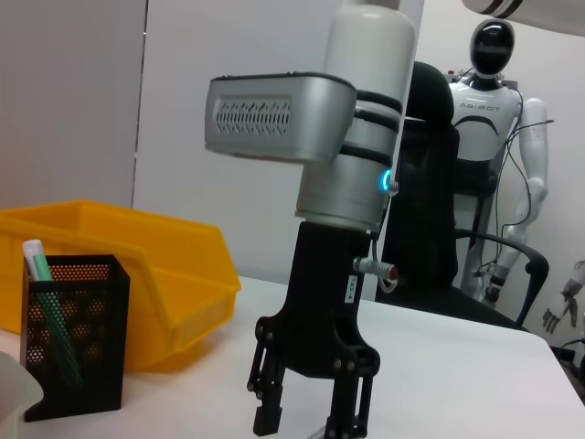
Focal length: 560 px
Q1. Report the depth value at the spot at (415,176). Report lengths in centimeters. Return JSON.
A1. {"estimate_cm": 198.2}

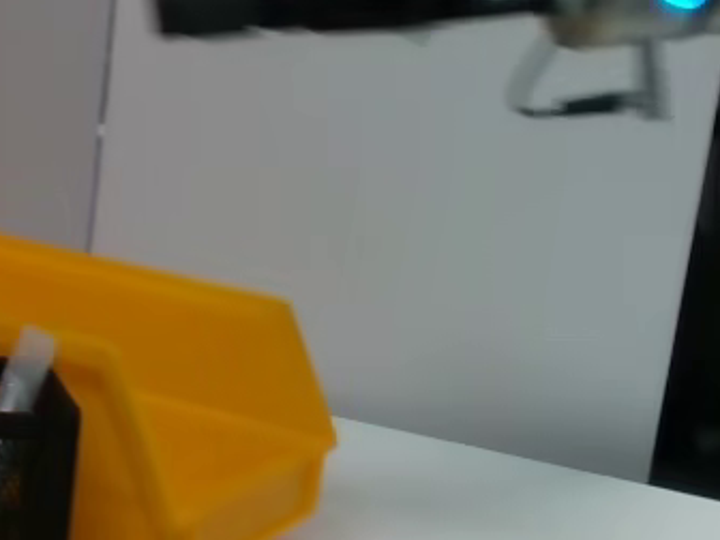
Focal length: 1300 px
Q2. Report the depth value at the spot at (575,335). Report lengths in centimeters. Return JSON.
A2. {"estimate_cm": 86.4}

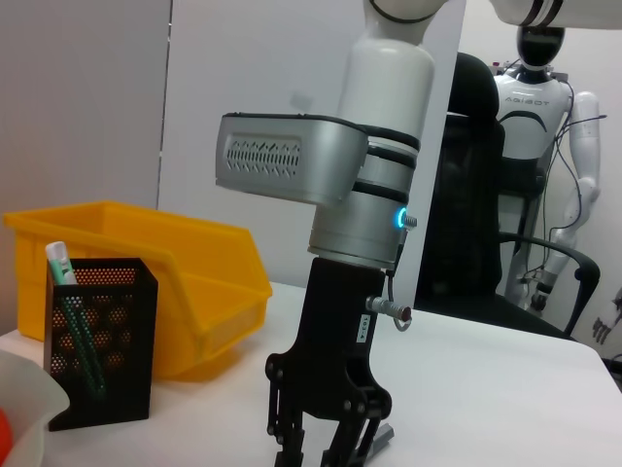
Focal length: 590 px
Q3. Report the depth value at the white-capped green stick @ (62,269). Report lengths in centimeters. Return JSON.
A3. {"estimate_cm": 44.2}

